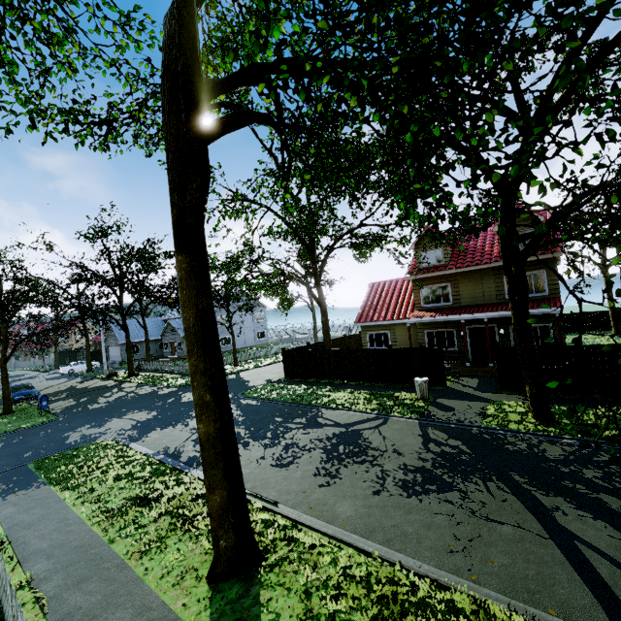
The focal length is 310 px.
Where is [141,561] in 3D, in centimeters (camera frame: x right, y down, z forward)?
(-337, 499, 618)

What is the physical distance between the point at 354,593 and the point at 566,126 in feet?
22.5

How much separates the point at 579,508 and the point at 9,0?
67.3ft

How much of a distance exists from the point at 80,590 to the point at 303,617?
165 inches

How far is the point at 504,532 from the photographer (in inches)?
239

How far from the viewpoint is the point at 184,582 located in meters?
5.56

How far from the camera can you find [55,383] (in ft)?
113

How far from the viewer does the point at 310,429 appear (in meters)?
12.6

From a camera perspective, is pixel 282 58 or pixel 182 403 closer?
pixel 282 58

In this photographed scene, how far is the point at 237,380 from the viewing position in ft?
80.9

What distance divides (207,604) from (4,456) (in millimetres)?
14041

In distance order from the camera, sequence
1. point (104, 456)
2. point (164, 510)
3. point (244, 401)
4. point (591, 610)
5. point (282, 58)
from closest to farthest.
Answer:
point (591, 610) < point (282, 58) < point (164, 510) < point (104, 456) < point (244, 401)

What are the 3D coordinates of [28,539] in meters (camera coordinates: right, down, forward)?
(-6.59, 5.36, 7.25)

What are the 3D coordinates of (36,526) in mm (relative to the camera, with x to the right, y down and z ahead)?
(-6862, 5405, 7773)

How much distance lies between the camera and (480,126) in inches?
216

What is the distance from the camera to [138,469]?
34.3 feet

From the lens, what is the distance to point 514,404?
12.7m

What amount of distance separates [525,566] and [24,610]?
8.56 m

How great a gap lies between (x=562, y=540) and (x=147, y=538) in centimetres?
837

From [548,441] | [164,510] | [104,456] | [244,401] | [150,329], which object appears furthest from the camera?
[150,329]

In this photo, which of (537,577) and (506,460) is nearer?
(537,577)

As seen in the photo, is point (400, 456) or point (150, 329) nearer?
point (400, 456)

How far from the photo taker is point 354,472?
8914 millimetres
